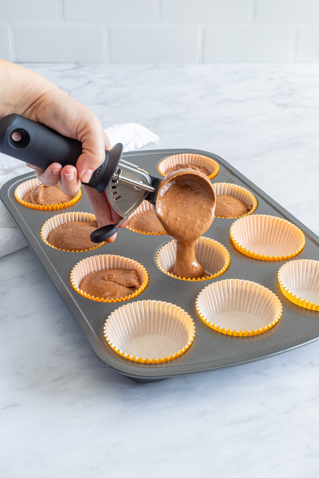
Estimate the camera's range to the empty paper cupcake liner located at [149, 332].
The camera is 59.3 cm from the empty paper cupcake liner located at [149, 332].
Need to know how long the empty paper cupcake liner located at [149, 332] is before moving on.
7.0 cm, roughly.
